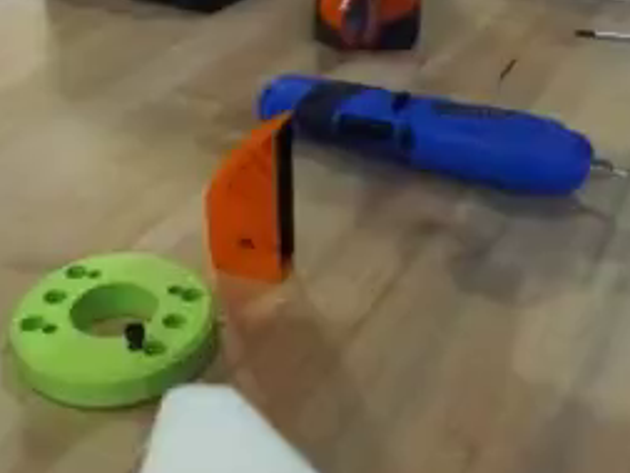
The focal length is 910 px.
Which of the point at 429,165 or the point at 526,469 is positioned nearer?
the point at 526,469

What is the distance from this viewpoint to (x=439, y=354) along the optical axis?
1.372 feet

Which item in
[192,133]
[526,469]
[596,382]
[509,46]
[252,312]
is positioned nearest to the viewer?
[526,469]

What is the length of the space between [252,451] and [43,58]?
23.13 inches

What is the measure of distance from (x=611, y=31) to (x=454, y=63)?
158 mm

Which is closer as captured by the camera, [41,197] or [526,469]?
[526,469]

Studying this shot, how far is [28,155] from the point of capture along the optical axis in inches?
22.28

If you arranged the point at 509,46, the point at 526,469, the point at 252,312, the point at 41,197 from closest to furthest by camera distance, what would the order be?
the point at 526,469, the point at 252,312, the point at 41,197, the point at 509,46

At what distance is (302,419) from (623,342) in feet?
0.534

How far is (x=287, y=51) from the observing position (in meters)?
0.699

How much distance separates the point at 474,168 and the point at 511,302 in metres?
0.104

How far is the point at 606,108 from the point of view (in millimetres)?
632

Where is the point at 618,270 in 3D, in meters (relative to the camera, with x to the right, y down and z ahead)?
(0.164, 0.018, 0.475)

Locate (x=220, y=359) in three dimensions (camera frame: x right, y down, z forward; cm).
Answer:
(-4.2, 5.6, 41.5)

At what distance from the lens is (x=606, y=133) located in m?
0.601

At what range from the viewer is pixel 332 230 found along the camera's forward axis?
50.4cm

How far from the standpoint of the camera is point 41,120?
1.975 ft

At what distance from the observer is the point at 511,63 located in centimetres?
69.2

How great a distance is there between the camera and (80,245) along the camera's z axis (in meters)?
0.488

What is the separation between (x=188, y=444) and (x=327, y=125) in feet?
1.403

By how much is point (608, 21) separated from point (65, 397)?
1.889 ft

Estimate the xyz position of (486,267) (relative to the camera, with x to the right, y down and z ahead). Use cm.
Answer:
(9.2, 1.6, 47.6)

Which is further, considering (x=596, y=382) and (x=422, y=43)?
(x=422, y=43)
